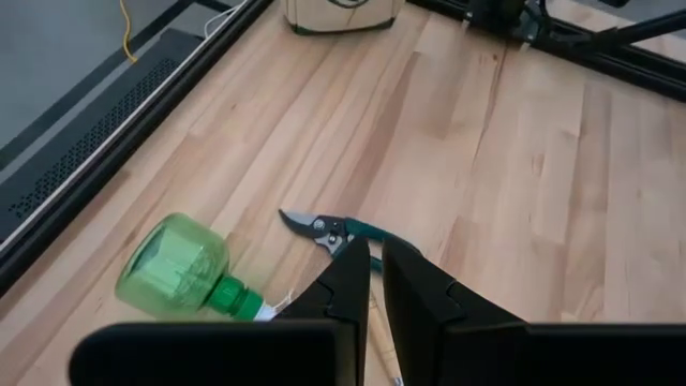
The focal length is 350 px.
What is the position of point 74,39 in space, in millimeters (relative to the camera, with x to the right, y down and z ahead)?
(-1263, -730, 1597)

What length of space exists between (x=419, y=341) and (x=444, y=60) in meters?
0.560

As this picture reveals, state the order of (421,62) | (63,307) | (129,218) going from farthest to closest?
(421,62) > (129,218) > (63,307)

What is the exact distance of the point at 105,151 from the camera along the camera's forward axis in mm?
391

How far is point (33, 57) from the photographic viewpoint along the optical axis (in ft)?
4.989

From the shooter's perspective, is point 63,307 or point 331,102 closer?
point 63,307

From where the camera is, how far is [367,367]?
1.095 feet

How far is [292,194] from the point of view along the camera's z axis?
41.2cm

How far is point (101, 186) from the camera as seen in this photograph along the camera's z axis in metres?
0.387

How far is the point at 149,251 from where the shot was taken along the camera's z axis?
11.24 inches

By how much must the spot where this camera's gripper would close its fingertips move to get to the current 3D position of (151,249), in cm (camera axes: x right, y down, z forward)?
(-17.2, 2.5, 17.8)

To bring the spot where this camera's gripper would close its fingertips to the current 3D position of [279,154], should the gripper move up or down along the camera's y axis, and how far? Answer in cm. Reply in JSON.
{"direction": "up", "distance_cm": 7.1}

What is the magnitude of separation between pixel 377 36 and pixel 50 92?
157.6 centimetres

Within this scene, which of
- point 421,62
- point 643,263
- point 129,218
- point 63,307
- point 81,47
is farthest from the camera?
point 81,47

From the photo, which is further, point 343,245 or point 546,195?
point 546,195

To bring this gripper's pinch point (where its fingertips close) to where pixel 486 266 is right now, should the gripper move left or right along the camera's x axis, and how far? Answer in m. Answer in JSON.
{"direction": "right", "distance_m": 0.150}

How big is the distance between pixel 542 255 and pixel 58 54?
6.669ft

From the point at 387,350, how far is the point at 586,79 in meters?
0.545

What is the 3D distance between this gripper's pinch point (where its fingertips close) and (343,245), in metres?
0.274

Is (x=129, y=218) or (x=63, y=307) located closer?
(x=63, y=307)

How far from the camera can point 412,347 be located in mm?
75

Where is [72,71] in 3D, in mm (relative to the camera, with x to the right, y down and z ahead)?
(-1204, -549, 1510)

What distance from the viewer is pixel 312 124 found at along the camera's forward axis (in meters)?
0.465

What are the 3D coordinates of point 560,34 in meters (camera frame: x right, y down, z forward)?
(0.361, -0.272, 0.579)

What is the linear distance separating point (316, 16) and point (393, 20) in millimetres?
132

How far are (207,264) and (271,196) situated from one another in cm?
12.6

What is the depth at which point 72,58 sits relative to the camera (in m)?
1.542
